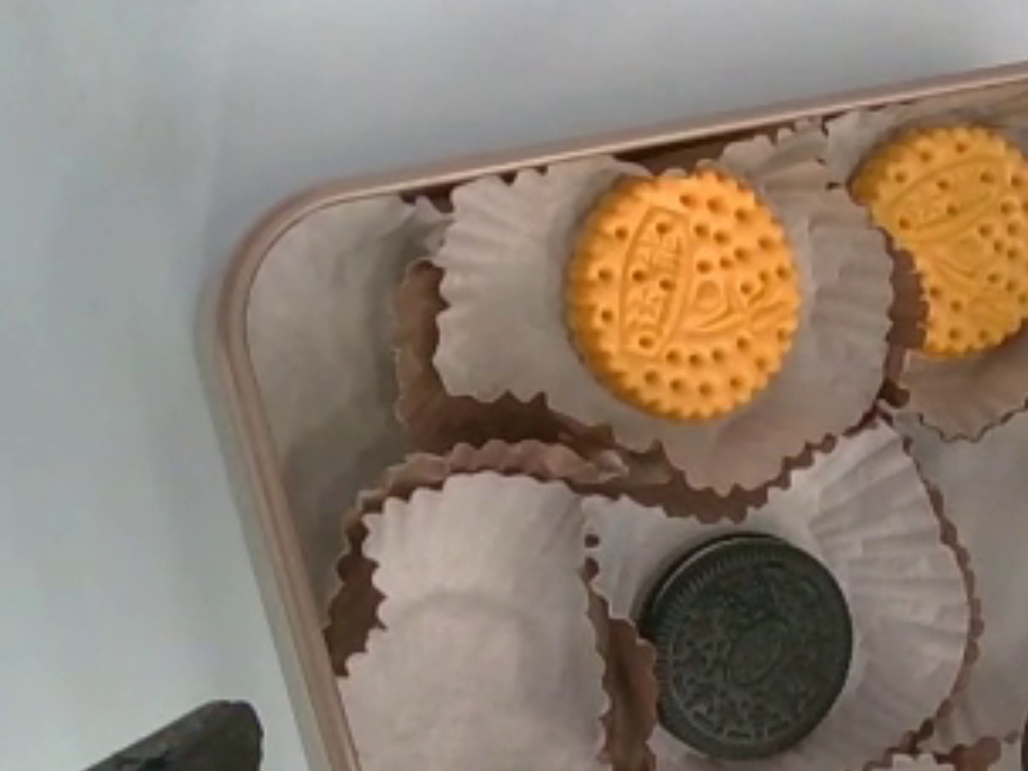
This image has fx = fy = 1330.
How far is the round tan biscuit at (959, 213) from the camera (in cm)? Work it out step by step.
Physical size ≈ 4.5 cm
Edges: (922, 131), (1014, 330)
Size in pixels = √((1014 − 922)² + (330 − 131)²) = 219 px
Depth = focal length × physical size ÷ size in pixels = 1330 × 4.5 ÷ 219 = 27.3 cm
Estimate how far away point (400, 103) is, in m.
0.241
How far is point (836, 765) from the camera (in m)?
0.267
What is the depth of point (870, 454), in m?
0.263
